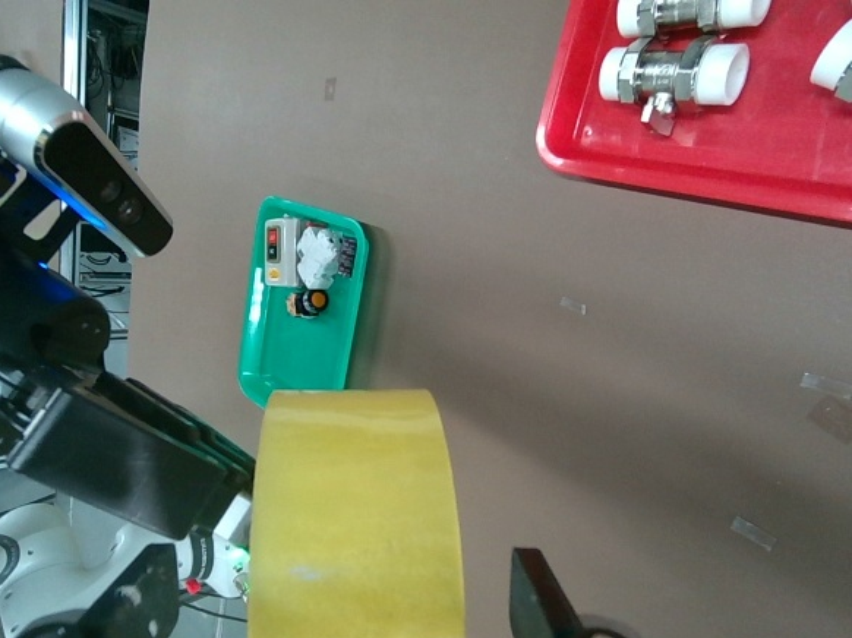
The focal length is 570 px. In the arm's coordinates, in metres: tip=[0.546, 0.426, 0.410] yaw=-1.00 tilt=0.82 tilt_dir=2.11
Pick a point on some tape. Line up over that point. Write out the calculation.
Tape: at (356, 610)
Going straight down, the gripper lands at: (350, 559)
Offset right in the picture ≈ 0.020 m
Offset up in the picture ≈ -0.002 m
Picture right, in the arm's axes = (cos(yaw), sin(yaw)) = (cos(-1.00), sin(-1.00)) = (0.540, -0.841)
Picture up, in the arm's axes = (-sin(yaw), cos(yaw)) = (0.841, 0.540)
Move = offset right * picture right + offset up * picture up = 0.020 * (0.540, -0.841) + (-0.002) * (0.841, 0.540) = (0.009, -0.018) m
New position = tip + move = (0.546, 0.426) + (0.009, -0.018) = (0.555, 0.408) m
Length of the move = sqrt(0.009^2 + (-0.018)^2) = 0.02012 m
Lined up already (within 0.02 m)? 0.02012 >= 0.02, so no
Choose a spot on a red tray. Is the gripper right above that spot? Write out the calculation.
Red tray: at (772, 152)
Going straight down, the gripper lands at: (350, 559)
Offset right in the picture ≈ 0.010 m
Offset up in the picture ≈ 0.182 m
Picture right, in the arm's axes = (cos(yaw), sin(yaw)) = (cos(-1.00), sin(-1.00)) = (0.540, -0.841)
Picture up, in the arm's axes = (-sin(yaw), cos(yaw)) = (0.841, 0.540)
Move = offset right * picture right + offset up * picture up = 0.010 * (0.540, -0.841) + 0.182 * (0.841, 0.540) = (0.158, 0.090) m
New position = tip + move = (0.546, 0.426) + (0.158, 0.090) = (0.704, 0.516) m
Length of the move = sqrt(0.158^2 + 0.090^2) = 0.182 m
Lined up (within 0.02 m)? 0.182 >= 0.02, so no
